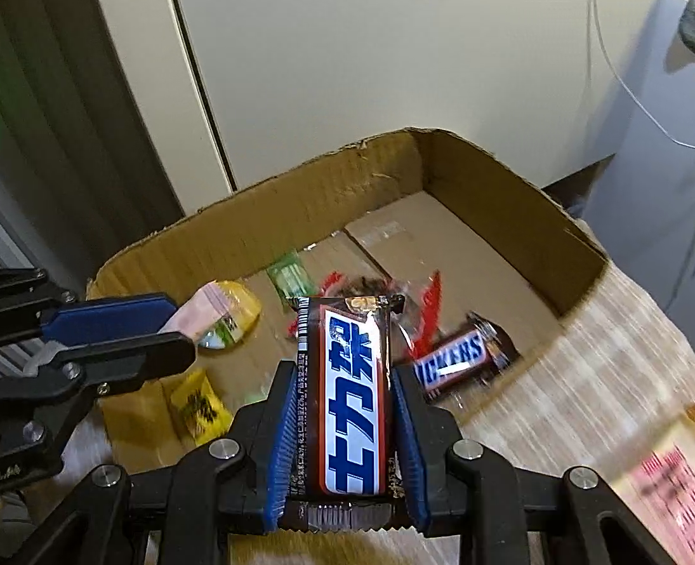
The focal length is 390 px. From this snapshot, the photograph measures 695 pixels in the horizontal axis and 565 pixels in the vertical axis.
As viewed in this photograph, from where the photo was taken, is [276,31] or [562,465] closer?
[562,465]

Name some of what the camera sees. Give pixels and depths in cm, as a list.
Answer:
- Snickers (459,360): 19.1 cm
- brown bar (344,396): 10.4 cm
- checked tablecloth (559,414): 19.0 cm

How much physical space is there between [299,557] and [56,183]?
38.1 cm

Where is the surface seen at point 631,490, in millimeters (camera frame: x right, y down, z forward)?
(160, 117, 153)

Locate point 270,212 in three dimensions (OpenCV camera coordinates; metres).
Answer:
(-0.050, -0.045, 0.245)

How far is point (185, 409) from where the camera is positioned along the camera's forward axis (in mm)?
196

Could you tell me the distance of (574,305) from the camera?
21.0 cm

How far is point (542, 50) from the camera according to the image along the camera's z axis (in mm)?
311

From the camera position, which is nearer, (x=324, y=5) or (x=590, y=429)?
(x=590, y=429)

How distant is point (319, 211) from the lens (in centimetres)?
26.4

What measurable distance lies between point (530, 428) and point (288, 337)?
150 millimetres

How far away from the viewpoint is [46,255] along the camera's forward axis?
341 mm

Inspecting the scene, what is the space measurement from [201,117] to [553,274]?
24.0 centimetres

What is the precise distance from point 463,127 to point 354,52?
0.497ft

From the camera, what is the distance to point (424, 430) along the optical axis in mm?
86

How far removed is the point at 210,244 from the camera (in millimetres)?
233

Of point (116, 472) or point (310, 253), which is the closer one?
point (116, 472)

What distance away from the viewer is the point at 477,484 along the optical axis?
0.07 meters
